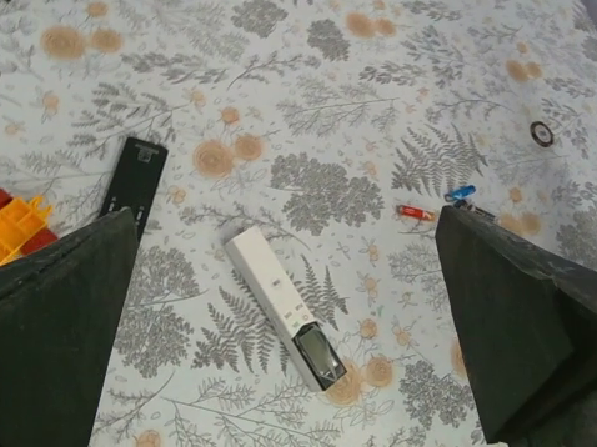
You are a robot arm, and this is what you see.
How far left or right should I steer the arm to line up with the black remote? Give it in millimetres. Reply in plain English. Answer: Close to 135 millimeters to the left.
How big is the gap between the gripper tips and the orange toy car? Give it in millimetres. Reply in plain English. Answer: It's 334 millimeters.
Looking down the gripper's axis, how far ahead of the tips is the black remote? Give it in millimetres. Reply in plain English. Answer: The black remote is 226 millimeters ahead.
